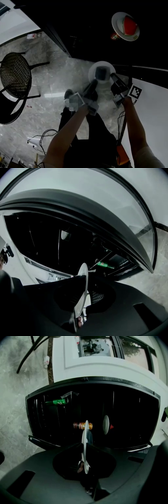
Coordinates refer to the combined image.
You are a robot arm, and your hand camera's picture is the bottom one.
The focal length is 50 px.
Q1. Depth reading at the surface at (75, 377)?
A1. 16.6 centimeters

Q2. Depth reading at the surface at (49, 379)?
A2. 44.8 centimeters

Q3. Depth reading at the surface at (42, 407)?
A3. 40.5 centimeters

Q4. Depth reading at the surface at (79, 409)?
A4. 45.4 centimeters

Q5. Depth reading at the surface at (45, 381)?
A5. 42.0 centimeters

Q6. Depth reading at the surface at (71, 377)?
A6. 43.2 centimeters

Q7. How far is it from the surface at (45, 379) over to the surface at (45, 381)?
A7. 2.7 centimeters

